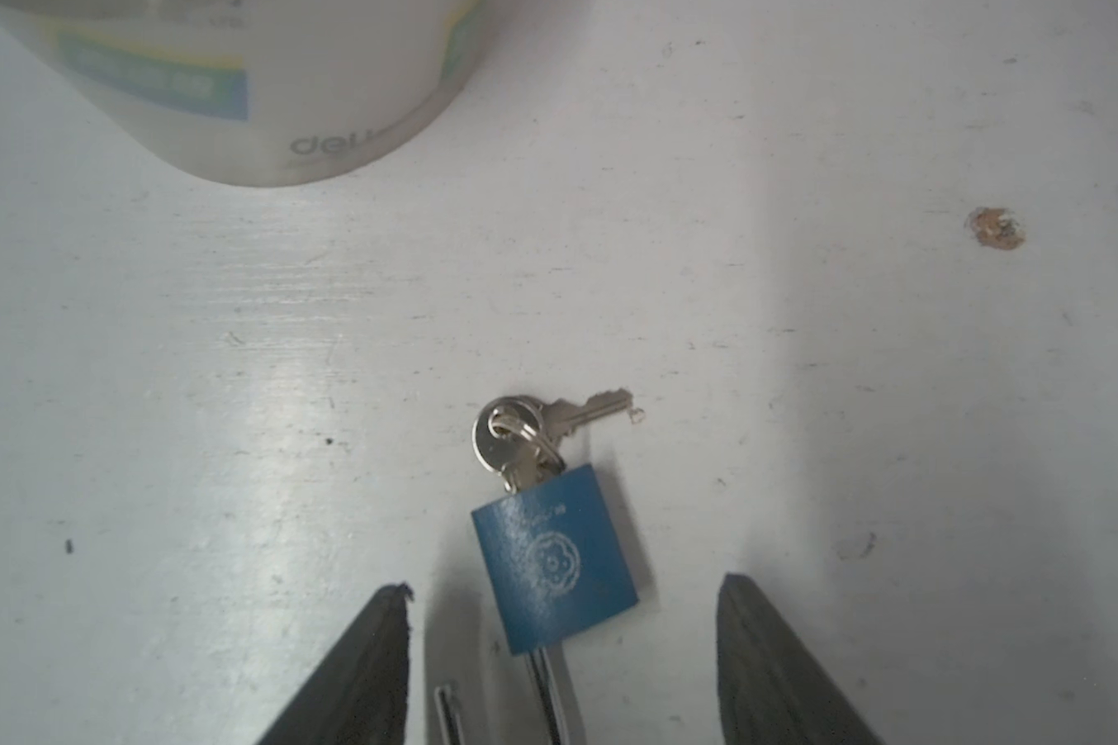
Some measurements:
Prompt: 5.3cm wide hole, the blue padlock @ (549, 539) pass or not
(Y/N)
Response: Y.

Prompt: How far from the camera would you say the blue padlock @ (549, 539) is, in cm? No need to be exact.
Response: 10

